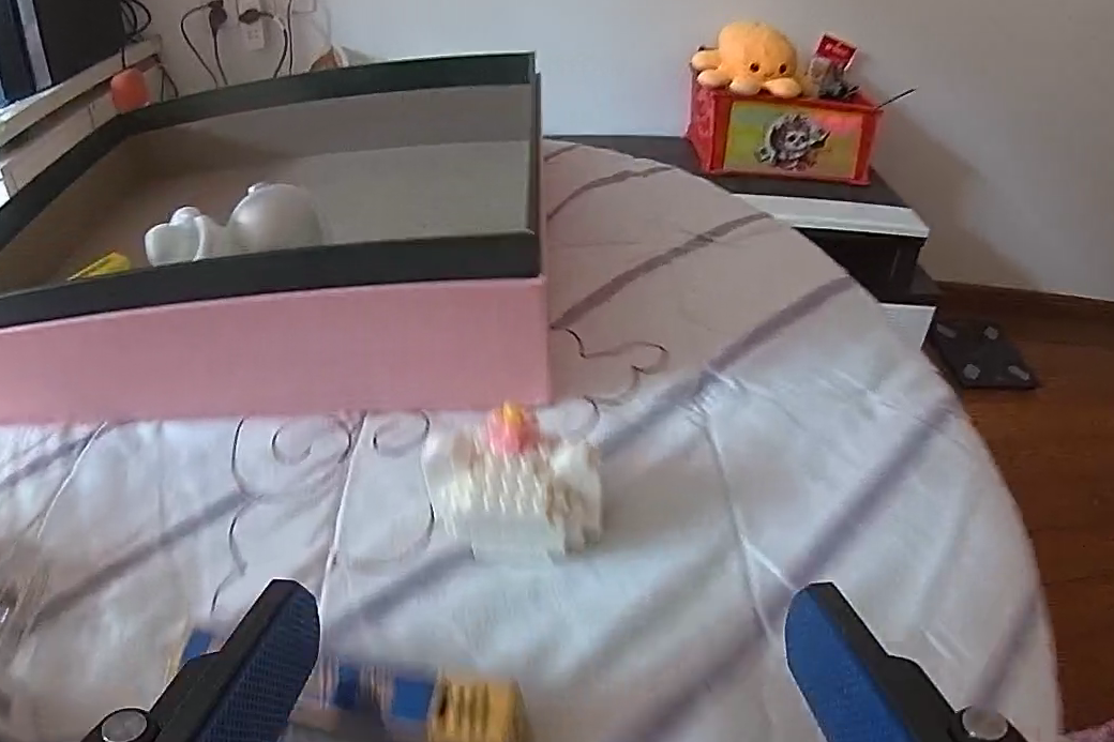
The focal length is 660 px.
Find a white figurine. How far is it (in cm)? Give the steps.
Pixel: (515, 491)
Edges: (429, 491), (599, 472)
Span in the image = sqrt((599 - 429)**2 + (491 - 472)**2) = 171 px
Actual span ~ 4.2 cm
Depth = focal length * actual span / span in the image = 660 * 4.2 / 171 = 16.2 cm
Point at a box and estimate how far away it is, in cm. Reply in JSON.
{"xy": [801, 138], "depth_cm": 104.1}
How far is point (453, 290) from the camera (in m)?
0.179
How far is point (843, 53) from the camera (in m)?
1.078
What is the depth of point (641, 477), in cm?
18.3
